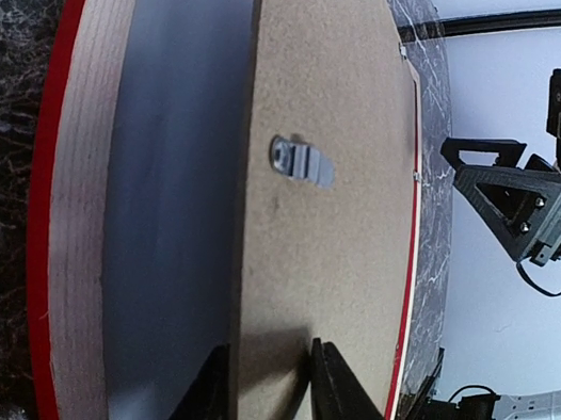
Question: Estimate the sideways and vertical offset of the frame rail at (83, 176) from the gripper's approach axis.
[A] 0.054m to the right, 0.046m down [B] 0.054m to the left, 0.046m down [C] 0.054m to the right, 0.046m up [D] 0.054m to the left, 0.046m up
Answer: [D] 0.054m to the left, 0.046m up

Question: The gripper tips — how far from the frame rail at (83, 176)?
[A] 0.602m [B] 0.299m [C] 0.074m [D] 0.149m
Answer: [C] 0.074m

